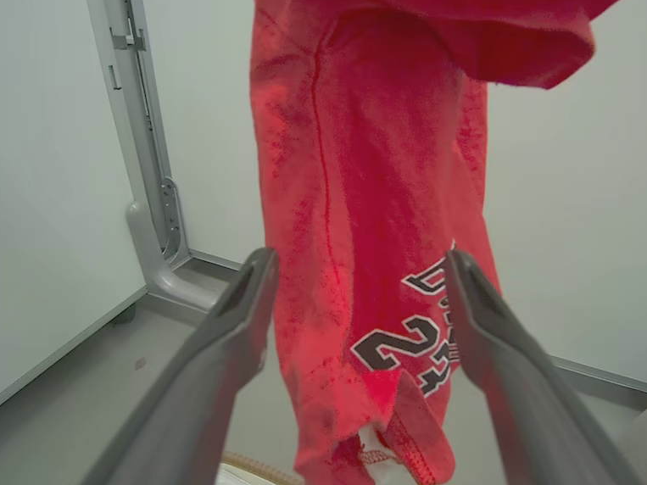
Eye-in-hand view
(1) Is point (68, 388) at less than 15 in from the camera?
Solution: No.
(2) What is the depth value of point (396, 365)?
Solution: 5.9 in.
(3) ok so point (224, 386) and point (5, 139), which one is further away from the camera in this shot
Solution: Point (5, 139).
